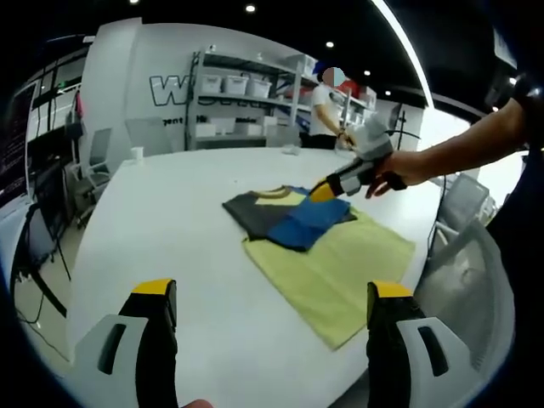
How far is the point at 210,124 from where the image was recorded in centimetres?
195.7

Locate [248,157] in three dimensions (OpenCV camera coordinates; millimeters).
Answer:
(-145, -249, 951)

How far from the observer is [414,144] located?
157.67 inches

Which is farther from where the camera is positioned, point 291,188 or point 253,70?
point 253,70

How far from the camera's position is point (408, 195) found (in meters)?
0.755

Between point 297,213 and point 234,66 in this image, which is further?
point 234,66

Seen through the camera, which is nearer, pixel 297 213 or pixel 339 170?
pixel 339 170

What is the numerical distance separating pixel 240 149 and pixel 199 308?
3.582 feet

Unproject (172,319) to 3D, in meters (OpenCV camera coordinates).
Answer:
(-0.056, 0.063, 0.072)

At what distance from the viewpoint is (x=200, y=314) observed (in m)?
0.184

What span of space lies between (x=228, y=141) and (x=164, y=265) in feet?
8.809

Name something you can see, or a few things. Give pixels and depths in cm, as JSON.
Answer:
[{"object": "person", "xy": [325, 105], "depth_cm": 154.9}, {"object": "white table", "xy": [170, 229], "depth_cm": 32.3}, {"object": "yellow-green template", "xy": [336, 272], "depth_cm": 28.0}, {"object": "folded garment", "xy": [290, 218], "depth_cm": 41.9}]

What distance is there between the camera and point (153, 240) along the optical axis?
283 mm

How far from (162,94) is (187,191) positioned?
236.2 centimetres

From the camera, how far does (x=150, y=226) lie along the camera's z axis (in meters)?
0.318

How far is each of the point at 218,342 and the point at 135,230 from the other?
0.288m

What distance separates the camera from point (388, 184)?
1.045 feet

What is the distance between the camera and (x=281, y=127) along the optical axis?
2301mm
